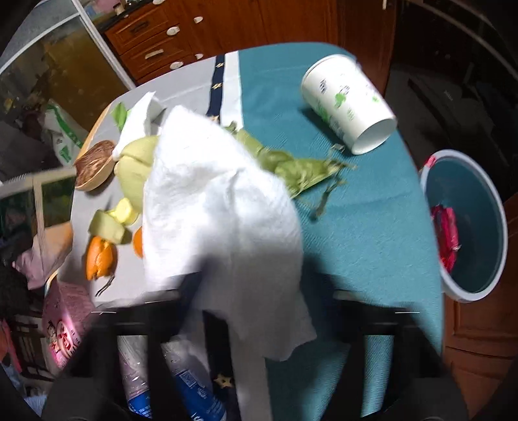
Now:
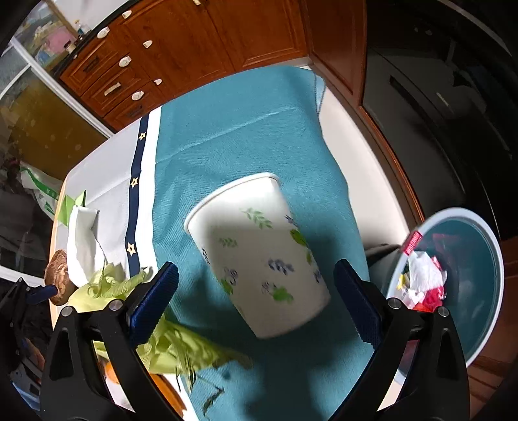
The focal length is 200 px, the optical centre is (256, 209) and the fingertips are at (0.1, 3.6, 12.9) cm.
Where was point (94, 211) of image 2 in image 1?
[162, 107]
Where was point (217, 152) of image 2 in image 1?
[295, 76]
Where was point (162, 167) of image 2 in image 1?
[247, 78]
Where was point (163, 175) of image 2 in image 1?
[249, 82]
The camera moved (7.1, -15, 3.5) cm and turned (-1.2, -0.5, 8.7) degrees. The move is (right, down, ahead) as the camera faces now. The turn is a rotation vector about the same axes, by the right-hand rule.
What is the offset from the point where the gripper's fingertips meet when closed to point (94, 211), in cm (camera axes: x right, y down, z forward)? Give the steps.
Match in image 1: (162, 107)
Lens distortion: too large to triangulate
Depth ≈ 22.7 cm
Right of the camera ≈ -24.5 cm
Down from the camera ≈ 0.3 cm
From the fingertips = (right, down, depth) − fingertips = (-24.5, 0.3, 22.7) − (0.1, 3.6, 12.9) = (-24.6, -3.3, 9.8) cm
Between the fingers? no
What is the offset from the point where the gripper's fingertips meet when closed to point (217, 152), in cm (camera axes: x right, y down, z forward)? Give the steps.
Match in image 1: (295, 76)
Lens distortion: too large to triangulate
Depth ≈ 20.0 cm
Right of the camera ≈ -4.2 cm
Down from the camera ≈ -6.0 cm
From the fingertips = (right, down, depth) − fingertips = (-4.2, -6.0, 20.0) − (0.1, 3.6, 12.9) = (-4.3, -9.6, 7.1) cm
Between the fingers? no
